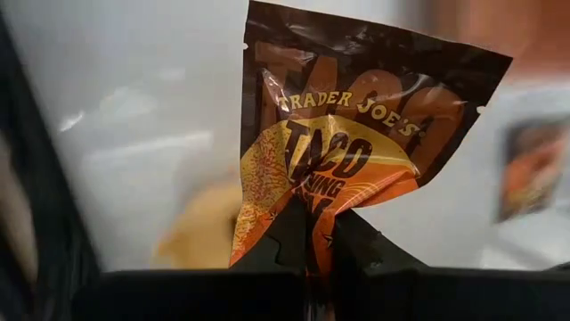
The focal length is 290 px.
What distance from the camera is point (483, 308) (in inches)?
1.41

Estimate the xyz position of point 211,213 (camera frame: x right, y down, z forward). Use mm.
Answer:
(-68, 46, 260)

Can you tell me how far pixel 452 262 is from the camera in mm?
388

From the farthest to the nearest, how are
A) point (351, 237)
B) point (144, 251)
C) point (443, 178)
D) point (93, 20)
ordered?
point (443, 178) → point (144, 251) → point (93, 20) → point (351, 237)

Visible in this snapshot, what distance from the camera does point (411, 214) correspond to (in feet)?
1.11

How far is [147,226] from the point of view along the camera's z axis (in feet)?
0.82

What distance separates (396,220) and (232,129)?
21.7cm

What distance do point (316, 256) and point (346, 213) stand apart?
0.053ft

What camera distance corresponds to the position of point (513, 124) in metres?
0.34

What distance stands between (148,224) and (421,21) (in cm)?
30.9

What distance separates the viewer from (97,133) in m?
0.22

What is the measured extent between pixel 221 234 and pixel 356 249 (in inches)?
8.79

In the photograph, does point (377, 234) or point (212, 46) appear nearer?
point (377, 234)

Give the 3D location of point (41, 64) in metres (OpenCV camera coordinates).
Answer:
(-0.170, -0.068, 0.198)

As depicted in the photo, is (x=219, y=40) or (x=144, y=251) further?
(x=144, y=251)

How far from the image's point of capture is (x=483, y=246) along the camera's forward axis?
39.6 cm

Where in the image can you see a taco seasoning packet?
(347,152)

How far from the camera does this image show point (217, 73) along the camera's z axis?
23.3 centimetres
